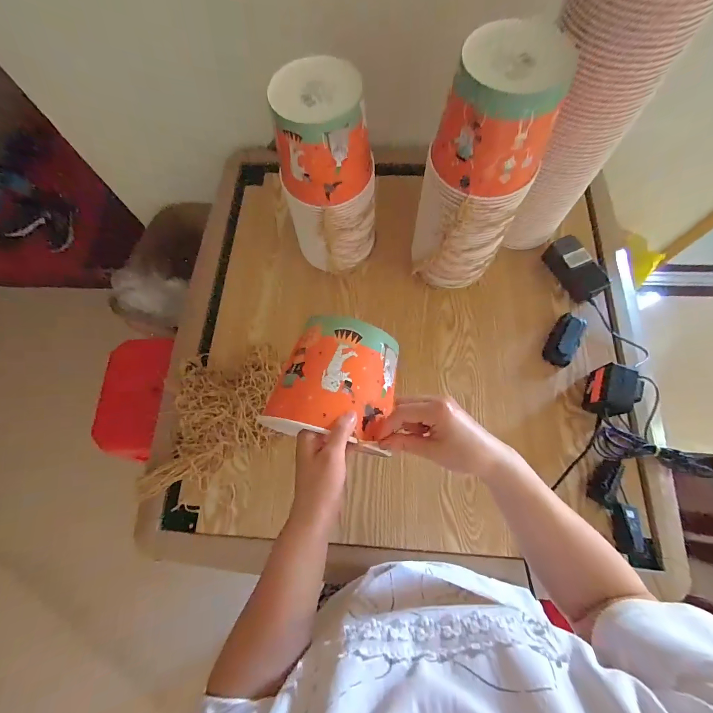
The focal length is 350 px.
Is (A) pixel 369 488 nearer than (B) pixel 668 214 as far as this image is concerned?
Yes

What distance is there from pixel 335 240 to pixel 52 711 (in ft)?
2.637

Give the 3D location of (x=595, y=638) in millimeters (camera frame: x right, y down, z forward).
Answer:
(211, 249, 306)

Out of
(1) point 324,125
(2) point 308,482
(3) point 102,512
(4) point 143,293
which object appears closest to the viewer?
(2) point 308,482

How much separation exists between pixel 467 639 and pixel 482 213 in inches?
20.08

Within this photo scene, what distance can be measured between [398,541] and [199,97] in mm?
951

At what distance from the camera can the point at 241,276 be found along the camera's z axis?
29.35 inches

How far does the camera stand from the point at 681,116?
42.56 inches

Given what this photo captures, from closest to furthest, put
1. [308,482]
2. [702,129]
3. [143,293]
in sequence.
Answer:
[308,482]
[143,293]
[702,129]

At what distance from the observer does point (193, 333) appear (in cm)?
71.6

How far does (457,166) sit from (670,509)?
0.668 metres

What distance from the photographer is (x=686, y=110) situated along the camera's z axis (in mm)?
1060

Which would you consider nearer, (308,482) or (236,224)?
(308,482)

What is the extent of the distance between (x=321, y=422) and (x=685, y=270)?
272.1cm

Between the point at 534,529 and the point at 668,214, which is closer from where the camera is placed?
the point at 534,529

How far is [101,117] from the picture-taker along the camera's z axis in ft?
2.020

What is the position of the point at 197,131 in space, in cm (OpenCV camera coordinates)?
(-34.4, -48.9, 74.9)

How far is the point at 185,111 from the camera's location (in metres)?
0.715

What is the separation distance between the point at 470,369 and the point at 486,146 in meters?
0.379

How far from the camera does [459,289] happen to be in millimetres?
720

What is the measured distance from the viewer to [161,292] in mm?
952

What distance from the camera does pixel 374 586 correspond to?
1.296ft

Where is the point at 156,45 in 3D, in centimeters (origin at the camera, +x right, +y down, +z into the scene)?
(-36.8, -57.3, 63.4)
